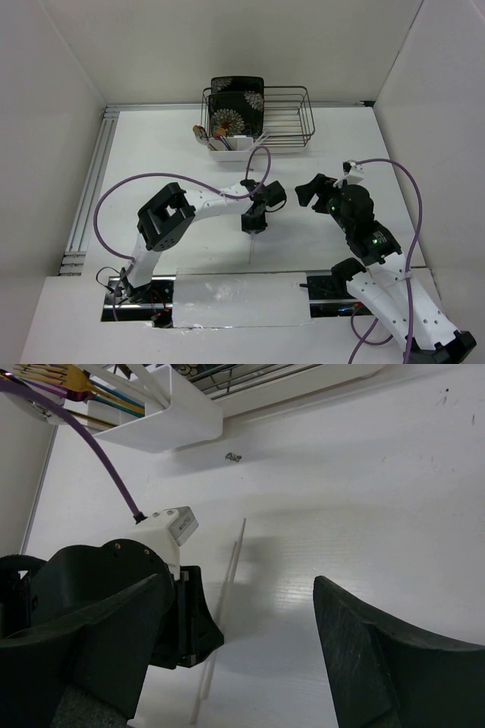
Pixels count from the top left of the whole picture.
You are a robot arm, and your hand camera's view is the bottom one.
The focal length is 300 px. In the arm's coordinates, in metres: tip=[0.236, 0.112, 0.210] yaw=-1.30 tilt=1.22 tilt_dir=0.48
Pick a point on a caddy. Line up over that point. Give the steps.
Caddy: pixel (166, 421)
Going straight down, the gripper lands at: (339, 610)
Gap right in the picture ≈ -0.151 m
Gap up in the picture ≈ 0.212 m
Picture right, in the arm's axes = (cos(yaw), sin(yaw)) = (cos(-1.30), sin(-1.30)) = (0.267, -0.964)
Picture up, in the arm's axes = (-sin(yaw), cos(yaw)) = (0.964, 0.267)
Move = gap right × picture right + gap up × picture up = -0.151 × (0.267, -0.964) + 0.212 × (0.964, 0.267) = (0.164, 0.202) m
Target = tip + move = (0.236, 0.112) + (0.164, 0.202) = (0.400, 0.314) m
Distance to move = √(0.164² + 0.202²) = 0.260 m
Lined up before moving (within 0.02 m)? 0.260 ≥ 0.02, so no
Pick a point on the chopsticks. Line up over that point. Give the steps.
Chopsticks: pixel (227, 576)
Going straight down, the gripper lands at: (339, 610)
Gap right in the picture ≈ -0.140 m
Gap up in the picture ≈ 0.047 m
Picture right, in the arm's axes = (cos(yaw), sin(yaw)) = (cos(-1.30), sin(-1.30)) = (0.267, -0.964)
Picture up, in the arm's axes = (-sin(yaw), cos(yaw)) = (0.964, 0.267)
Move = gap right × picture right + gap up × picture up = -0.140 × (0.267, -0.964) + 0.047 × (0.964, 0.267) = (0.008, 0.148) m
Target = tip + move = (0.236, 0.112) + (0.008, 0.148) = (0.244, 0.260) m
Distance to move = √(0.008² + 0.148²) = 0.148 m
Lined up before moving (within 0.02 m)? 0.148 ≥ 0.02, so no
